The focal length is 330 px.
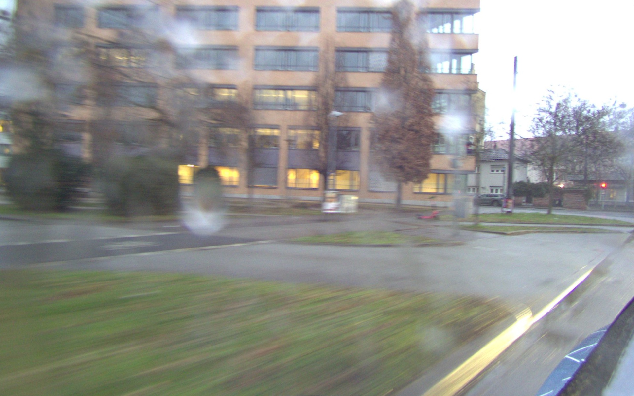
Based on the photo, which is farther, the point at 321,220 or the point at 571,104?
the point at 571,104

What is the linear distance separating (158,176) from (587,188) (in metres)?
49.4

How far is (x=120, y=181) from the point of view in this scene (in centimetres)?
1097

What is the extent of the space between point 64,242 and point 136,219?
153 inches

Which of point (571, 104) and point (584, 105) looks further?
point (571, 104)

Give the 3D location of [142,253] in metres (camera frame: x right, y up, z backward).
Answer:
(-3.38, -1.13, -6.48)

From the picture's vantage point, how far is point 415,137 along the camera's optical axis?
70.5 ft

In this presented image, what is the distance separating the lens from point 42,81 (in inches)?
167

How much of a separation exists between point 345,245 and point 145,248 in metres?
4.54

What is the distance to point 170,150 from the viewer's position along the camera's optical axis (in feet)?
60.7

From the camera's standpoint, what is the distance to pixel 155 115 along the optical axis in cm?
1563

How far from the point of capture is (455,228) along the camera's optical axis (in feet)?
37.8

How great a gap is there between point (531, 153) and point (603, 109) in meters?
5.42

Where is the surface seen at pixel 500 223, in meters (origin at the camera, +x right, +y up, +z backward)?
(8.80, -1.33, -15.34)

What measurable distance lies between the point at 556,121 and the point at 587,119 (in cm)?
438

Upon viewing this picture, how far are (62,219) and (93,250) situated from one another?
4.65 m

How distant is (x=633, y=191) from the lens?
40.6 metres

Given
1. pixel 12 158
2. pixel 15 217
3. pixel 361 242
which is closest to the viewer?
pixel 361 242

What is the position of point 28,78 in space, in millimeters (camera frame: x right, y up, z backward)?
(-3595, 1411, -4141)

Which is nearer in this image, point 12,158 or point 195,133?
point 12,158

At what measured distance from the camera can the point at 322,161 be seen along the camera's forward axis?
73.6 feet

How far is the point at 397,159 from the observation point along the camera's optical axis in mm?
20778

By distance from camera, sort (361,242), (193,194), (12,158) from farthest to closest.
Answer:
(193,194) > (12,158) > (361,242)
